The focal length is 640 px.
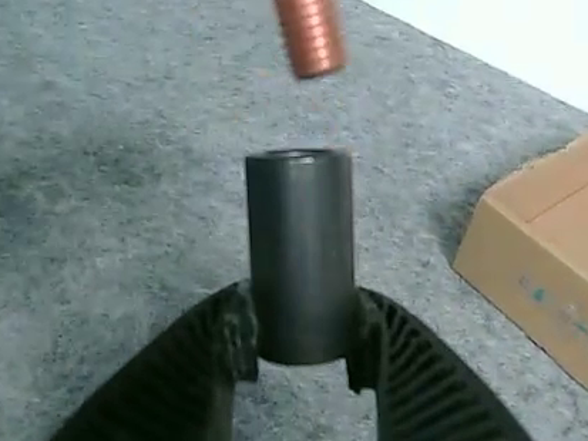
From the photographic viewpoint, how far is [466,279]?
31.5 centimetres

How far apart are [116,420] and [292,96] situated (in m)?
0.34

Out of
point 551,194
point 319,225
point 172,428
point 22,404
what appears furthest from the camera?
point 551,194

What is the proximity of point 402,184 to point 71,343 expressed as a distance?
7.56 inches

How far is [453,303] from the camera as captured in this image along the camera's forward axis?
0.30 m

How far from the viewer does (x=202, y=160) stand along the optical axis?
1.169 feet

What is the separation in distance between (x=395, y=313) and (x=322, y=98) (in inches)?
12.33

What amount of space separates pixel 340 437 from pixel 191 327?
15.7 cm

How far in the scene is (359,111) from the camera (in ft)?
1.35

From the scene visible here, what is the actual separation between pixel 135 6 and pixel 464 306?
329 mm

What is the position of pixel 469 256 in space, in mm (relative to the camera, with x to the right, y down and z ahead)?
(85, 18, 308)

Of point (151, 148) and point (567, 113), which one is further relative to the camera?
point (567, 113)

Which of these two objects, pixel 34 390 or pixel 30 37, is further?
pixel 30 37

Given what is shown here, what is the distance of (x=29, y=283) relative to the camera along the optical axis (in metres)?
0.28

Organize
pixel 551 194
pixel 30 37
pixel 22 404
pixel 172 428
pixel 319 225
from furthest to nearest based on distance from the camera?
pixel 30 37, pixel 551 194, pixel 22 404, pixel 319 225, pixel 172 428

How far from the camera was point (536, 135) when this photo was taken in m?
0.42

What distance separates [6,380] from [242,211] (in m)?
0.13

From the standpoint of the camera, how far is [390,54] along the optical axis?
47.5cm

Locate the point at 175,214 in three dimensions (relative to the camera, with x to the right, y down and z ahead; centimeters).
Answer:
(-5.9, -0.3, 32.5)

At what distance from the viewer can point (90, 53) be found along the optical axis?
42.1 cm

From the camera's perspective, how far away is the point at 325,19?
9.4 cm

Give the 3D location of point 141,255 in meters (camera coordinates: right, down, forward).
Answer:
(-0.070, 0.016, 0.304)

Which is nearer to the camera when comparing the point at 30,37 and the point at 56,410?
the point at 56,410
